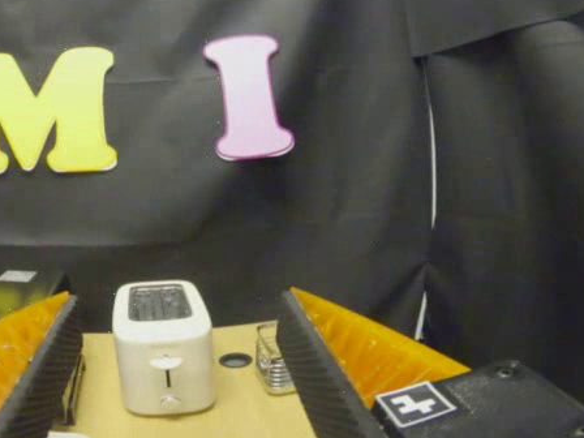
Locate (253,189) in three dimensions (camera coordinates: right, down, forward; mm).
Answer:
(-81, -70, 884)

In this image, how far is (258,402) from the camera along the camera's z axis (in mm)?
569

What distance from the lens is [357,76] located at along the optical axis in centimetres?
90.9

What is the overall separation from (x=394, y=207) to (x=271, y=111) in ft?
1.258

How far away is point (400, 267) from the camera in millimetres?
1019

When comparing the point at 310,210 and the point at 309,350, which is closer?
the point at 309,350

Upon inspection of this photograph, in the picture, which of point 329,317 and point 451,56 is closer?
point 329,317

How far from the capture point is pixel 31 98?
709 millimetres

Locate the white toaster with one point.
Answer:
(162, 348)

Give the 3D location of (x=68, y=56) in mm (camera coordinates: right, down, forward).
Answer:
(-459, -381, 721)

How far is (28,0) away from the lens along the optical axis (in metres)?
0.652

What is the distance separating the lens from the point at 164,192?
82.8 centimetres

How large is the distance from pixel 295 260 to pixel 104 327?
1.480 feet

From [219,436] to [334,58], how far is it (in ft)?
2.814

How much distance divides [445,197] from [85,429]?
87.2 centimetres

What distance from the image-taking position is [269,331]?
2.144 feet

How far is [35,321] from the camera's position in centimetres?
11.8
